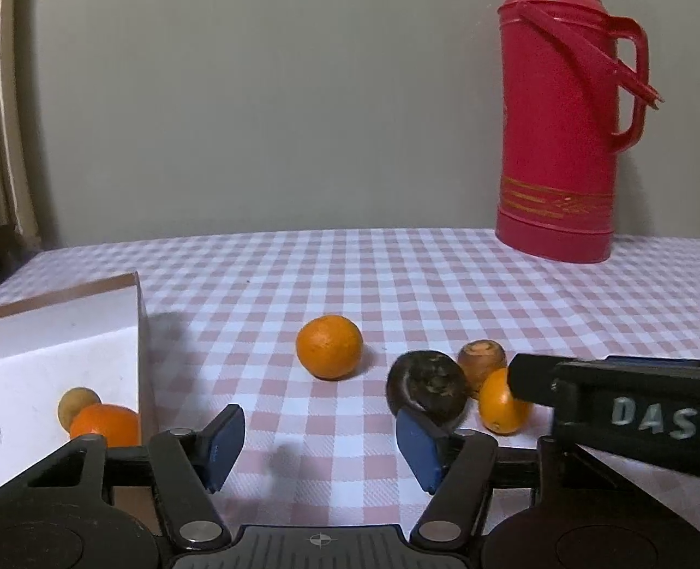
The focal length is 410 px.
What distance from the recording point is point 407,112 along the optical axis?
49.0cm

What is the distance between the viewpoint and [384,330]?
289 millimetres

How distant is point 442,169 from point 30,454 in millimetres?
528

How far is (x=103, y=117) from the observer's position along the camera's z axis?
493 millimetres

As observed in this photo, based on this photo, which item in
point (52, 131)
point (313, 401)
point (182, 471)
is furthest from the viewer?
point (52, 131)

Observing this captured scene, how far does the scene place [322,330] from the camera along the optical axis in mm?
229

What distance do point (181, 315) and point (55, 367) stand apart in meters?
0.115

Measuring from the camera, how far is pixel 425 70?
1.535ft

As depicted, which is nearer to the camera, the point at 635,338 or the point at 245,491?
the point at 245,491

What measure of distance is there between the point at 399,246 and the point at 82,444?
40.2 cm

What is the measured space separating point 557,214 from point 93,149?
2.094ft

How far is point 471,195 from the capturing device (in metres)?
0.528

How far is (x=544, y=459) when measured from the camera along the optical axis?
0.082 meters

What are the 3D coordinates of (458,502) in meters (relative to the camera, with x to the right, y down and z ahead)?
(0.021, 0.041, 0.068)

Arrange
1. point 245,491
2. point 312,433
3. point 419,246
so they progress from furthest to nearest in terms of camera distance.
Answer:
1. point 419,246
2. point 312,433
3. point 245,491

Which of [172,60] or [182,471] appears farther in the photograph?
[172,60]

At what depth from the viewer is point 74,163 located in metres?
0.520

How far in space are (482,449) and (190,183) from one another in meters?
0.545

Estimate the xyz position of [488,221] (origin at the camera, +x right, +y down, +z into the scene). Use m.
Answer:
(0.193, -0.088, 0.540)

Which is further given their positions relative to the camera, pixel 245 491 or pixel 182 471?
pixel 245 491

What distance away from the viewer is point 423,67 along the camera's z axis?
1.531 ft

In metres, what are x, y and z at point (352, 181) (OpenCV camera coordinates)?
(0.004, -0.136, 0.529)

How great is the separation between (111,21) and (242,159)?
1.042 ft
